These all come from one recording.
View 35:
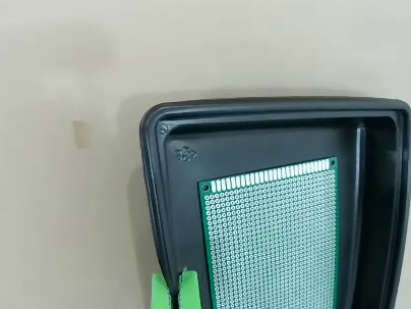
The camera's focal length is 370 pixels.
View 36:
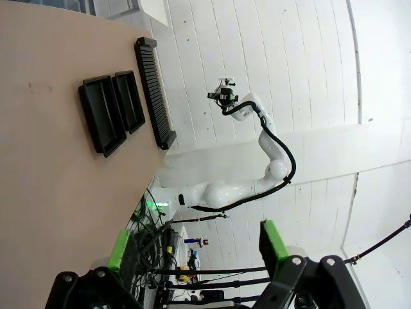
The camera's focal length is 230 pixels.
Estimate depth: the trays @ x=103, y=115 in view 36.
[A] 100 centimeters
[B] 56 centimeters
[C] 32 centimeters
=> [B]
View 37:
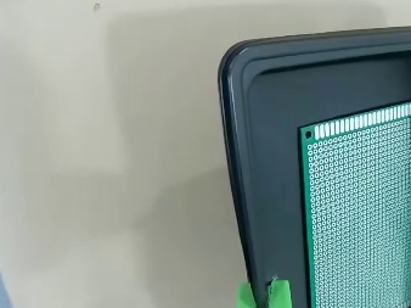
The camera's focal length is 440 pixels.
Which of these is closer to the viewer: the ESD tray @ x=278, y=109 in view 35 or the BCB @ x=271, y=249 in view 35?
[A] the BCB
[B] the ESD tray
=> [B]
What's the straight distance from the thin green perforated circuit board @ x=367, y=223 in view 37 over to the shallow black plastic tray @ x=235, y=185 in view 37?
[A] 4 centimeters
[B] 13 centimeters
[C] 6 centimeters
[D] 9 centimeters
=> [D]
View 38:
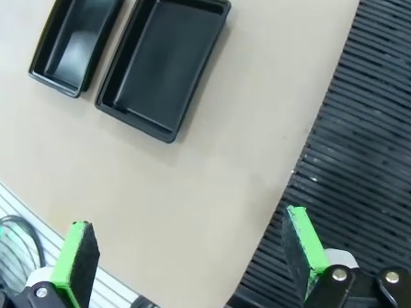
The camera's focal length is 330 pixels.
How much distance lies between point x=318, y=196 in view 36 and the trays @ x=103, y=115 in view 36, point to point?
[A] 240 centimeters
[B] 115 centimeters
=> [A]
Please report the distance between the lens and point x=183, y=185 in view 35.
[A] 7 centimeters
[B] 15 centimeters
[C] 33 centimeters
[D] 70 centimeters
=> [B]
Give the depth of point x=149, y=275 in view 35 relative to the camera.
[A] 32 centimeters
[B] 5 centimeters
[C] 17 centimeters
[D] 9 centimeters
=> [C]
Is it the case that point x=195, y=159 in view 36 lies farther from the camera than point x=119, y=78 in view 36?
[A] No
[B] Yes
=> [B]
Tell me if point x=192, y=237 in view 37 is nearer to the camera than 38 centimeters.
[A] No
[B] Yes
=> [B]
